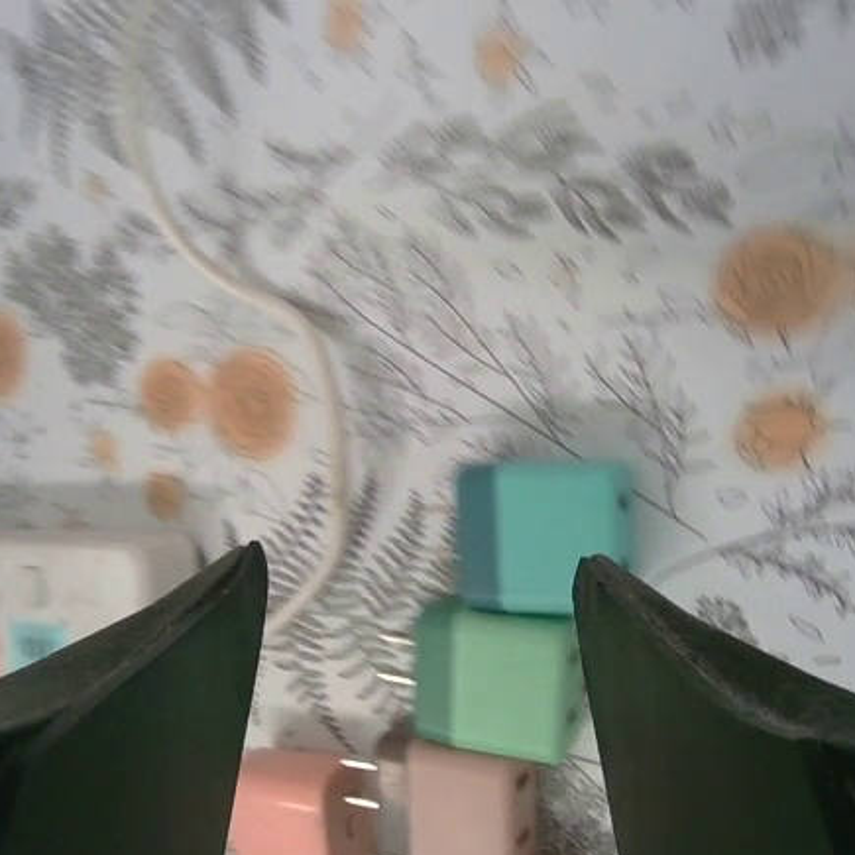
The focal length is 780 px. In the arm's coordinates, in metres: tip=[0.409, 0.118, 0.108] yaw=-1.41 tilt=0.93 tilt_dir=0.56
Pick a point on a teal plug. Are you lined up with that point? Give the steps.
Teal plug: pixel (531, 515)
Going straight down, the gripper lands at: (534, 532)
Error right in the picture: about -0.001 m
Error up in the picture: about 0.004 m
Picture right, in the arm's axes = (cos(yaw), sin(yaw)) = (cos(-1.41), sin(-1.41)) = (0.160, -0.987)
Picture up, in the arm's axes = (-sin(yaw), cos(yaw)) = (0.987, 0.160)
Move = error right * picture right + error up * picture up = -0.001 * (0.160, -0.987) + 0.004 * (0.987, 0.160) = (0.004, 0.002) m
Target = tip + move = (0.409, 0.118) + (0.004, 0.002) = (0.413, 0.120) m
Length of the move = sqrt(0.004^2 + 0.002^2) = 0.004 m
Lined up (within 0.02 m)? 0.004 < 0.02, so yes
